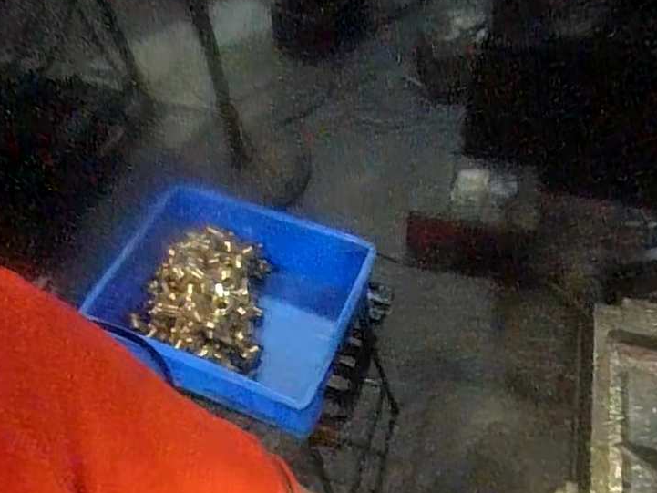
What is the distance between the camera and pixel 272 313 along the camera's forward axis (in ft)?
2.850

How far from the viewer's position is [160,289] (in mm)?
786

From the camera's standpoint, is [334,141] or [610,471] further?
[334,141]

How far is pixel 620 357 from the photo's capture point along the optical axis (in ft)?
1.944

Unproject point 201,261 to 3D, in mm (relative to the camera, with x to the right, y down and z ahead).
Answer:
(-186, 21, 801)

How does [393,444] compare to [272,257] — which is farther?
[393,444]

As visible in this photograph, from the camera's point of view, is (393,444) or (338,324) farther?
(393,444)

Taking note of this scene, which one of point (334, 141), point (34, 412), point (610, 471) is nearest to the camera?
point (34, 412)

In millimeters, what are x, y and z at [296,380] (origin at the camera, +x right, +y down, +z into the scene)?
(-44, 184, 750)

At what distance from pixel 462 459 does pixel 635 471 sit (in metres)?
0.899

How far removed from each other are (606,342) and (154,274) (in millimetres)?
591

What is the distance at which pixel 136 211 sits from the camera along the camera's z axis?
31.78 inches

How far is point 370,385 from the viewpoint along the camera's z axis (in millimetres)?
1271

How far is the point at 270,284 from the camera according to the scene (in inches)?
33.50

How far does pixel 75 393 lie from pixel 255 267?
25.30 inches

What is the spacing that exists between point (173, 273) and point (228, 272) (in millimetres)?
79

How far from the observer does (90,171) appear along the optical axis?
0.774 metres

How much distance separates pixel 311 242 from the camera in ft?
2.556

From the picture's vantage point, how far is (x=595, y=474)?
51.0 centimetres

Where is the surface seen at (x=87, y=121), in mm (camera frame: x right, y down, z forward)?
(-334, -173, 758)

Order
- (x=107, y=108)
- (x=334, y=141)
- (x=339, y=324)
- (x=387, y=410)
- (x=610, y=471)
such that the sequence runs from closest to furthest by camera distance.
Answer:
(x=610, y=471), (x=334, y=141), (x=107, y=108), (x=339, y=324), (x=387, y=410)

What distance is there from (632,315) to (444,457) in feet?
2.837

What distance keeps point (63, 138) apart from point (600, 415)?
73.8 cm
